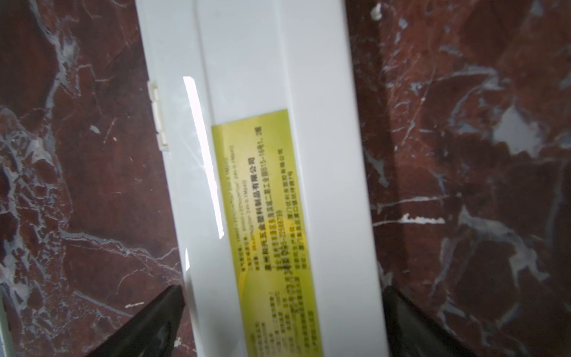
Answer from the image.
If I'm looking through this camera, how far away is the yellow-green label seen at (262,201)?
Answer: 0.074 m
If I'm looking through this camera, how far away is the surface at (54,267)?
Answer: 0.142 m
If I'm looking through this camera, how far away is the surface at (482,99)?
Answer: 0.087 m
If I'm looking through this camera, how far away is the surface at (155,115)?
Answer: 0.081 m
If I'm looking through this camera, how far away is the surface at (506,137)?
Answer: 0.086 m
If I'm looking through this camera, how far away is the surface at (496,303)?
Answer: 0.091 m
